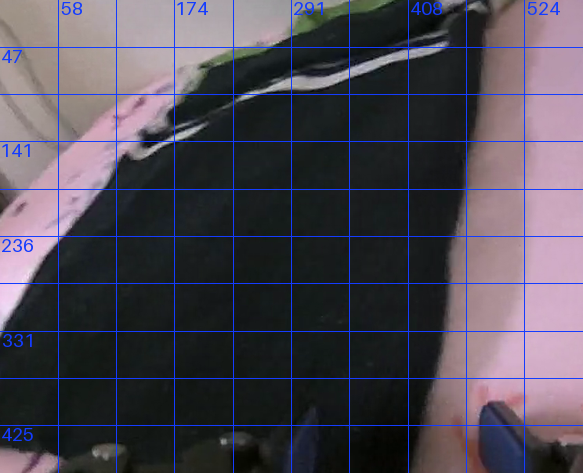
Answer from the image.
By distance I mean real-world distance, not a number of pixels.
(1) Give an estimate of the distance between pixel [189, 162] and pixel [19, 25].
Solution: Roughly 71.9 centimetres.
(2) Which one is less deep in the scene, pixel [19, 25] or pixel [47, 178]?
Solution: Pixel [47, 178] is closer.
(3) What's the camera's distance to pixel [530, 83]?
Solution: Looks like 27.8 centimetres.
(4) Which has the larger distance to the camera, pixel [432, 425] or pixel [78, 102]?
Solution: Pixel [78, 102] is further away.
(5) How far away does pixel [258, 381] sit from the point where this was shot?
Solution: Looks like 19.4 centimetres.
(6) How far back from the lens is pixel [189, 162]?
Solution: The camera is 42.9 centimetres from pixel [189, 162].
